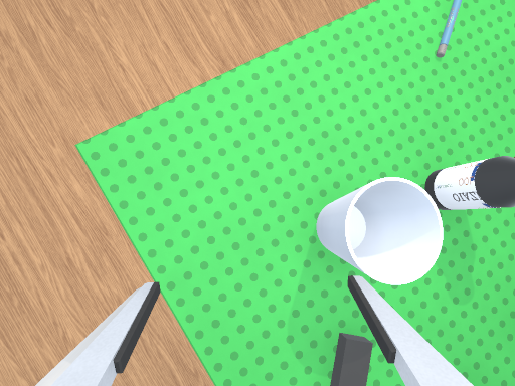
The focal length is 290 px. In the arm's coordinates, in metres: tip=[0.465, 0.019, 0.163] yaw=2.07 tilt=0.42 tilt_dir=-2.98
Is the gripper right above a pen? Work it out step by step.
Pen: pixel (449, 28)
Spot straight below the gripper: (226, 243)
Offset right in the image ≈ 0.289 m
Offset up in the image ≈ 0.262 m
Image right, in the arm's axes = (cos(yaw), sin(yaw)) = (cos(2.07), sin(2.07)) = (-0.479, 0.878)
Image up, in the arm's axes = (-sin(yaw), cos(yaw)) = (-0.878, -0.479)
Move = offset right × image right + offset up × image up = 0.289 × (-0.479, 0.878) + 0.262 × (-0.878, -0.479) = (-0.368, 0.128) m
New position = tip + move = (0.465, 0.019) + (-0.368, 0.128) = (0.097, 0.147) m
Length of the move = √((-0.368)² + 0.128²) = 0.390 m
Lined up (within 0.02 m)? 0.390 ≥ 0.02, so no
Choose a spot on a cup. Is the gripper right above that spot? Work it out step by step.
Cup: pixel (384, 230)
Spot straight below the gripper: (226, 243)
Offset right in the image ≈ 0.164 m
Offset up in the image ≈ 0.010 m
Image right, in the arm's axes = (cos(yaw), sin(yaw)) = (cos(2.07), sin(2.07)) = (-0.479, 0.878)
Image up, in the arm's axes = (-sin(yaw), cos(yaw)) = (-0.878, -0.479)
Move = offset right × image right + offset up × image up = 0.164 × (-0.479, 0.878) + 0.010 × (-0.878, -0.479) = (-0.087, 0.139) m
New position = tip + move = (0.465, 0.019) + (-0.087, 0.139) = (0.378, 0.158) m
Length of the move = √((-0.087)² + 0.139²) = 0.164 m
Lined up (within 0.02 m)? 0.164 ≥ 0.02, so no
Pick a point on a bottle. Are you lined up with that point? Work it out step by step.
Bottle: pixel (474, 185)
Spot straight below the gripper: (226, 243)
Offset right in the image ≈ 0.243 m
Offset up in the image ≈ 0.053 m
Image right, in the arm's axes = (cos(yaw), sin(yaw)) = (cos(2.07), sin(2.07)) = (-0.479, 0.878)
Image up, in the arm's axes = (-sin(yaw), cos(yaw)) = (-0.878, -0.479)
Move = offset right × image right + offset up × image up = 0.243 × (-0.479, 0.878) + 0.053 × (-0.878, -0.479) = (-0.163, 0.188) m
New position = tip + move = (0.465, 0.019) + (-0.163, 0.188) = (0.302, 0.207) m
Length of the move = √((-0.163)² + 0.188²) = 0.249 m
Lined up (within 0.02 m)? 0.249 ≥ 0.02, so no
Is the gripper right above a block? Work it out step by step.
Block: pixel (351, 361)
Spot straight below the gripper: (226, 243)
Offset right in the image ≈ 0.127 m
Offset up in the image ≈ -0.126 m
Image right, in the arm's axes = (cos(yaw), sin(yaw)) = (cos(2.07), sin(2.07)) = (-0.479, 0.878)
Image up, in the arm's axes = (-sin(yaw), cos(yaw)) = (-0.878, -0.479)
Move = offset right × image right + offset up × image up = 0.127 × (-0.479, 0.878) + (-0.126) × (-0.878, -0.479) = (0.050, 0.172) m
New position = tip + move = (0.465, 0.019) + (0.050, 0.172) = (0.515, 0.191) m
Length of the move = √(0.050² + 0.172²) = 0.179 m
Lined up (within 0.02 m)? 0.179 ≥ 0.02, so no
